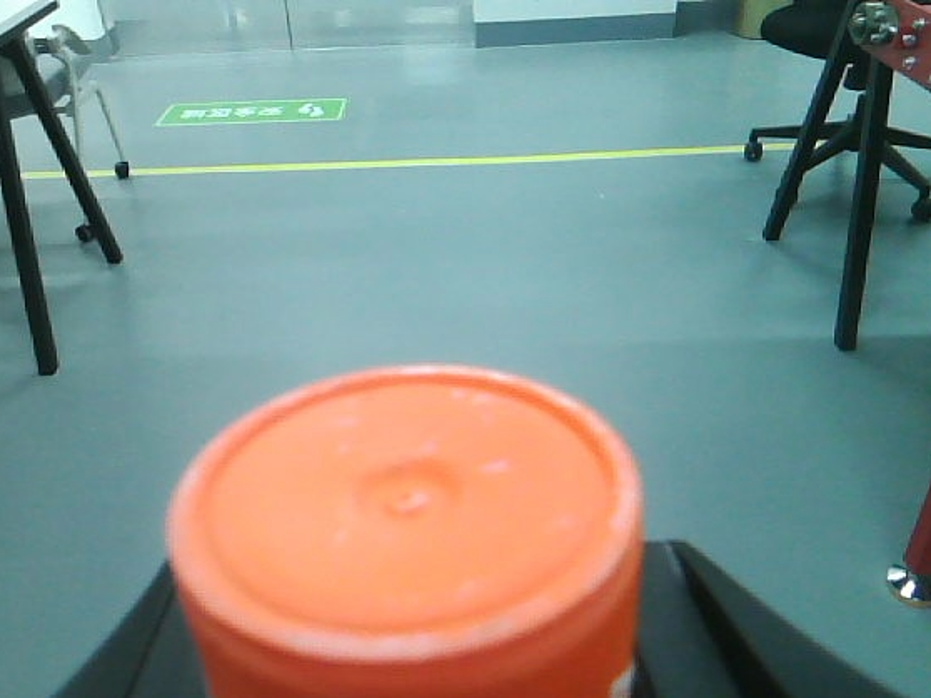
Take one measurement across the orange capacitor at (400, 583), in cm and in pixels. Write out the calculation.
Real size ≈ 4.2 cm
Edge pixels: (177, 583), (639, 583)
Size in the image = 639 - 177 = 462 px
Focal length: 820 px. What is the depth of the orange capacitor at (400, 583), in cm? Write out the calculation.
Distance = focal length · real size / size in the image = 820 · 4.2 / 462 = 7.5 cm
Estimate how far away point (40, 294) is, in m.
1.909
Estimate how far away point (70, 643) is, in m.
1.321
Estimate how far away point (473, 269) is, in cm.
220.5
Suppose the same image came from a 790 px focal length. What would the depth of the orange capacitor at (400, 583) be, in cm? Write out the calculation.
Distance = focal length · real size / size in the image = 790 · 4.2 / 462 = 7.2 cm
